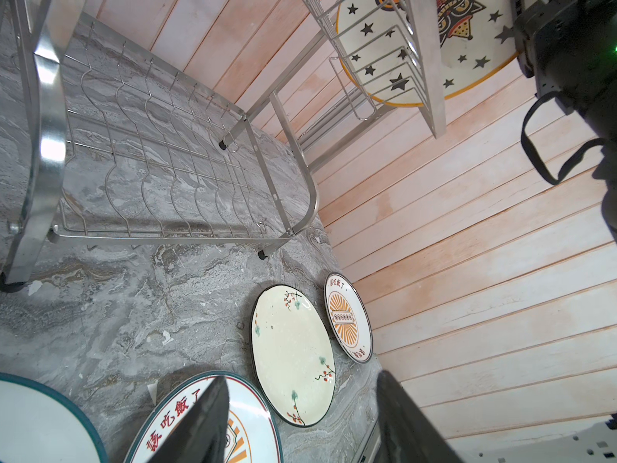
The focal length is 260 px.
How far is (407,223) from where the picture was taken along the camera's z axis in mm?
705

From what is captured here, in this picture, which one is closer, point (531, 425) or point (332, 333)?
point (332, 333)

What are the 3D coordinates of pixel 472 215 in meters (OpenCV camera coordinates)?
(0.400, -0.035, 0.641)

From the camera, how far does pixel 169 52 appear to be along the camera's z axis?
0.458 meters

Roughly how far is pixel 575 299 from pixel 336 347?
1.683ft

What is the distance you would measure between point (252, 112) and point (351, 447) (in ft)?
1.846

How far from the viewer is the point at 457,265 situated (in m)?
0.650

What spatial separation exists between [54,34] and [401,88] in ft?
0.888

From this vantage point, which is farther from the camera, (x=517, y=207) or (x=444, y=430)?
(x=444, y=430)

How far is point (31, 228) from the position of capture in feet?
0.502

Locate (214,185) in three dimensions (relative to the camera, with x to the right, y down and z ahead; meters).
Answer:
(-0.161, -0.073, 0.440)

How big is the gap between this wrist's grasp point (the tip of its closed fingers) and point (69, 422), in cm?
19.8

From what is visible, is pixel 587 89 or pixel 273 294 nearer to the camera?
pixel 587 89

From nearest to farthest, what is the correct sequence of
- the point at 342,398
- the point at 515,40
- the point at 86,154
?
the point at 515,40
the point at 86,154
the point at 342,398

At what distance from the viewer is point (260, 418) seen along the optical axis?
306 millimetres

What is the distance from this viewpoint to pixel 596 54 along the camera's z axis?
192 mm

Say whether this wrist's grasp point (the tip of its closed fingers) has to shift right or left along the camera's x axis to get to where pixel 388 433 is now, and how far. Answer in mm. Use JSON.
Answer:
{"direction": "right", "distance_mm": 26}

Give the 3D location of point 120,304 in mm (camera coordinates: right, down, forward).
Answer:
(-186, 68, 251)

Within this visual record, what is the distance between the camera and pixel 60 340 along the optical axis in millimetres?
205

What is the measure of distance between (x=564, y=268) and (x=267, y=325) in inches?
25.05

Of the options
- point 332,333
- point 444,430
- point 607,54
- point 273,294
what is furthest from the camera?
point 444,430

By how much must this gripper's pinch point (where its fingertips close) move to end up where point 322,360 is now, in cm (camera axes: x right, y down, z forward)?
(2.7, 16.0, 35.8)

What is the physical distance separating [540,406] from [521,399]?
3.2 centimetres

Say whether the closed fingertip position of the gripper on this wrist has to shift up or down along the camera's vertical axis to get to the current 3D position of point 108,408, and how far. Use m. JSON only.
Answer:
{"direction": "down", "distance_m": 0.086}

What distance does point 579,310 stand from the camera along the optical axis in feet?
1.801

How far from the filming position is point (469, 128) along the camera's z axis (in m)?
0.652

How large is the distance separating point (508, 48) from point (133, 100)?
470 mm
